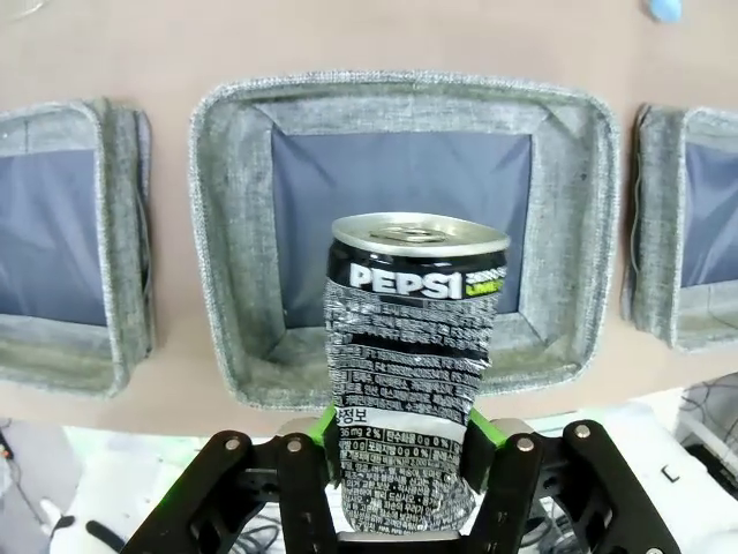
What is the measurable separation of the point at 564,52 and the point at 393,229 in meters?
0.304

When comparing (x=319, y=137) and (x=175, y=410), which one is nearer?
(x=319, y=137)

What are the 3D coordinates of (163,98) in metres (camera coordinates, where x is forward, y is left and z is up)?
(0.284, 0.168, 0.148)

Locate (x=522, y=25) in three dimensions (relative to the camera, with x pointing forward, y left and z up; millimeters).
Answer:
(287, -126, 214)

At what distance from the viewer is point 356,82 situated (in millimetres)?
229

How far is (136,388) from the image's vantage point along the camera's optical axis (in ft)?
1.178

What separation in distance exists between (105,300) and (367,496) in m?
0.226

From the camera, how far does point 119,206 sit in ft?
0.819

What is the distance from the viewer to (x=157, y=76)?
0.278 meters

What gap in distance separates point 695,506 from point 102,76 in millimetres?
811

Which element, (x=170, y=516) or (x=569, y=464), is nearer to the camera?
(x=170, y=516)

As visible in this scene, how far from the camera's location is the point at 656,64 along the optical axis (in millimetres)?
299

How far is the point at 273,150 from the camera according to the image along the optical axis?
0.296 meters

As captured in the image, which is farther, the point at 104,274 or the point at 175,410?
the point at 175,410

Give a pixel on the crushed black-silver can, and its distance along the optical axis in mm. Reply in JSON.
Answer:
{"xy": [408, 347], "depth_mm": 100}

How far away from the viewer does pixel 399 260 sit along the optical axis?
0.096 meters

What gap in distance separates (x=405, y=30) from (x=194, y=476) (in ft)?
1.052

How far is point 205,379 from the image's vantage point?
14.20 inches
